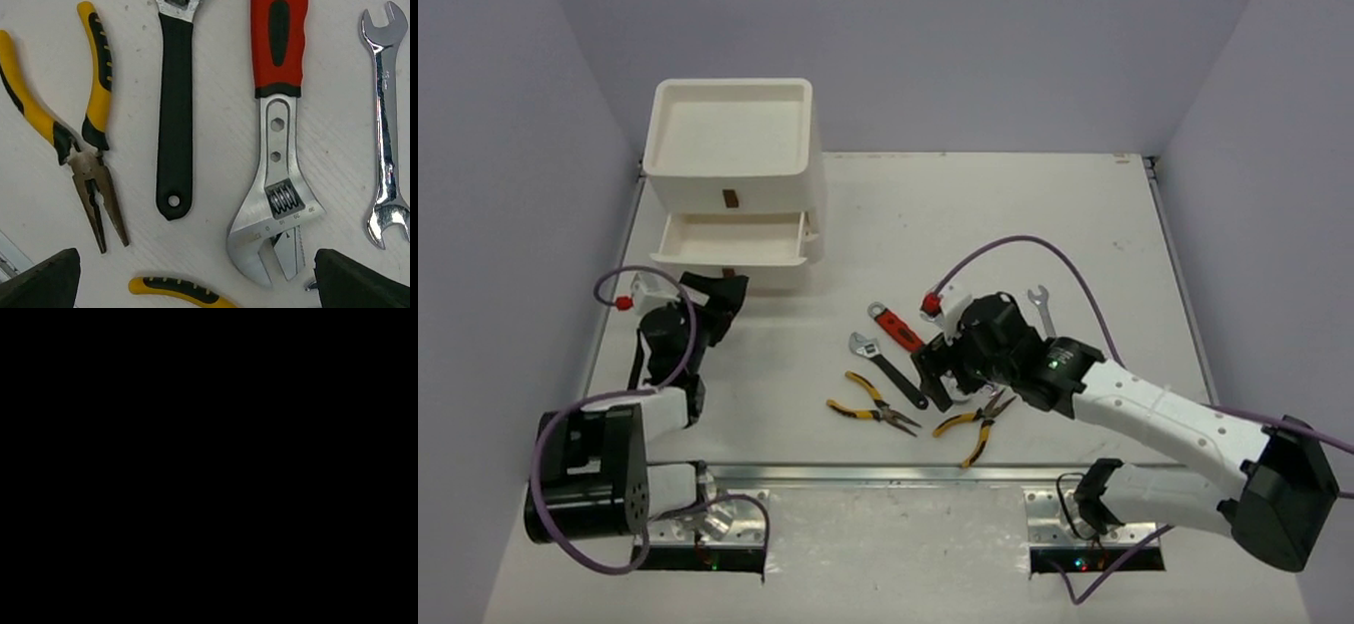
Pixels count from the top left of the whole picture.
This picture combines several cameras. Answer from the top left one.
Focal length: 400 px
<question>Relative to the gripper, is the black-handled wrench at [173, 86] on the left? Return a boolean.</question>
<answer>true</answer>
<question>Moving forward 60 mm along where it's aimed, does the hand stay short of the red-handled wrench at [278, 104]? Return a boolean.</question>
<answer>true</answer>
<question>Quick check: fingertips to the silver wrench at [386, 125], along the approach axis, how far (mm)?</question>
<answer>122 mm</answer>
<question>How far in the gripper's pointing direction does the black-handled wrench at [173, 86] lie beyond the fingertips (mm)?</question>
<answer>143 mm</answer>
<question>State whether the red-handled wrench at [278, 104] appears left or right of the gripper.</question>
<answer>right</answer>
